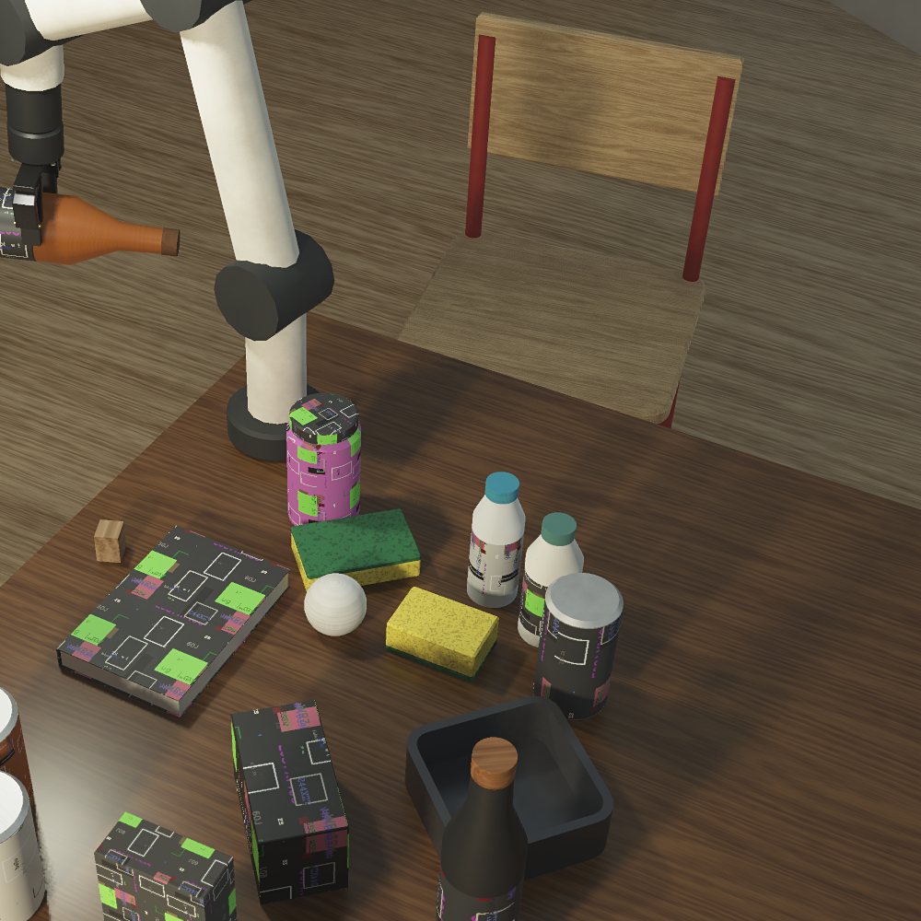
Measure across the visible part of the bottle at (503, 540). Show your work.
True size: about 4.7 cm
Edge pixels: (470, 537), (522, 542)
Size in the image = sqrt((522 - 470)^2 + (542 - 537)^2) = 52 px
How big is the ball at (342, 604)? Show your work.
True size: about 5.5 cm
Edge pixels: (304, 604), (366, 604)
Size in the image = 366 - 304 = 62 px
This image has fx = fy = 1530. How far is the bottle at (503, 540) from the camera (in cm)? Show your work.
Distance = focal length * true size / size in the image = 1530 * 4.7 / 52 = 138.3 cm
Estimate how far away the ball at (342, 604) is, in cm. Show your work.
Distance = focal length * true size / size in the image = 1530 * 5.5 / 62 = 135.7 cm
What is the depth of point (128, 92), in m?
3.97
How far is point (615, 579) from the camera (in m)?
1.48
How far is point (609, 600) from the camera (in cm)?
127.8
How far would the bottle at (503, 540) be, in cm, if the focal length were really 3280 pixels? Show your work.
Distance = focal length * true size / size in the image = 3280 * 4.7 / 52 = 296.5 cm
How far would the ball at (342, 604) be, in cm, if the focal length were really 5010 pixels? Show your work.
Distance = focal length * true size / size in the image = 5010 * 5.5 / 62 = 444.4 cm
